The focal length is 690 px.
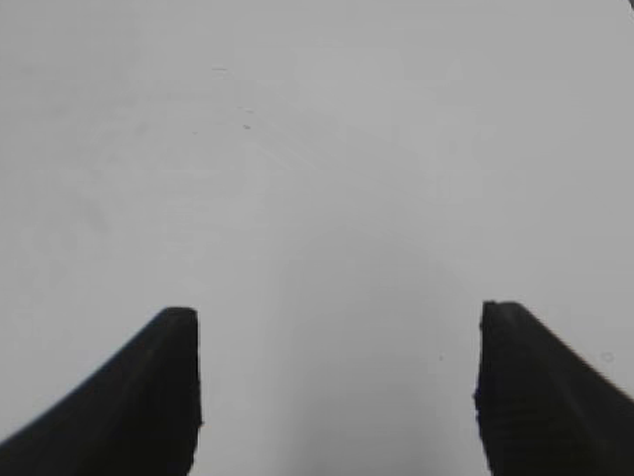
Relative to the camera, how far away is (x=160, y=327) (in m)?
0.11

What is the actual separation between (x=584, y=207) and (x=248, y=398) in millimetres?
238

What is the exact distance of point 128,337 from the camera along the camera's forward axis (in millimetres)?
372

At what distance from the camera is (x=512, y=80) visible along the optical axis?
19.50 inches

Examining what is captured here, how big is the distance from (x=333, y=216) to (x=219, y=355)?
0.364ft

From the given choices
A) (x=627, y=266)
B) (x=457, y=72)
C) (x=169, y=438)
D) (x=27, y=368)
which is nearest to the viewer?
(x=169, y=438)

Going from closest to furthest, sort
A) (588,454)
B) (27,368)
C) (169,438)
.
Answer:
(588,454), (169,438), (27,368)

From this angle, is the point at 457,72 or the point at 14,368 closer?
the point at 14,368

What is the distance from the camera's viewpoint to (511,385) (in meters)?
0.10

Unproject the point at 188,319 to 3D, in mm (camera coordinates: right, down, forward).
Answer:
(-21, 13, 112)

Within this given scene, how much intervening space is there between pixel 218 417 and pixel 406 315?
0.372 ft

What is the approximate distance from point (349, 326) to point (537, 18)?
1.040ft

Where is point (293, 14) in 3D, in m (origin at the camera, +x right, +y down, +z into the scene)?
(-0.018, -0.175, 0.536)

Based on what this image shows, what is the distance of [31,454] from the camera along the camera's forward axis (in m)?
0.08

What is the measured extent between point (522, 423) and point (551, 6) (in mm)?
524

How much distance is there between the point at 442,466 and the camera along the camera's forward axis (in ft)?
1.09

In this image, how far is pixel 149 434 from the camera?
0.10m

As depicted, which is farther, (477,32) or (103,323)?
(477,32)

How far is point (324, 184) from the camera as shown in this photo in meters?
0.44

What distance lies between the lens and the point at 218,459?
13.17 inches

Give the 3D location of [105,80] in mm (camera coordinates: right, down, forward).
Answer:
(-147, -110, 488)

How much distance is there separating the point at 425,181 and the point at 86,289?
8.38 inches

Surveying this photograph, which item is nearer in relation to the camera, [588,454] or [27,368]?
[588,454]
